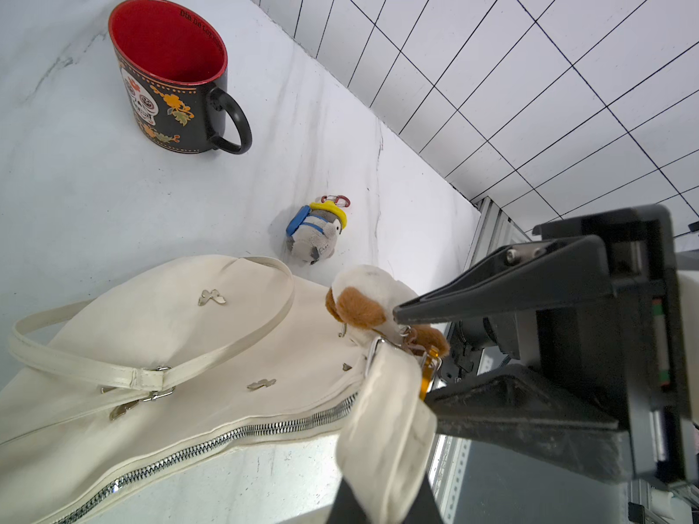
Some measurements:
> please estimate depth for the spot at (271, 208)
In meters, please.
0.43 meters
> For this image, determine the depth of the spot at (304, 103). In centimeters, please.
51 centimeters
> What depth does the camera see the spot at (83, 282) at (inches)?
13 inches
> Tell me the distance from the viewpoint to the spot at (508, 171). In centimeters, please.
57 centimeters
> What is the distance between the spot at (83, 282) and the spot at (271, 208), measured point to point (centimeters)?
21 centimeters
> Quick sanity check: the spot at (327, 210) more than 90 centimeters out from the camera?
no
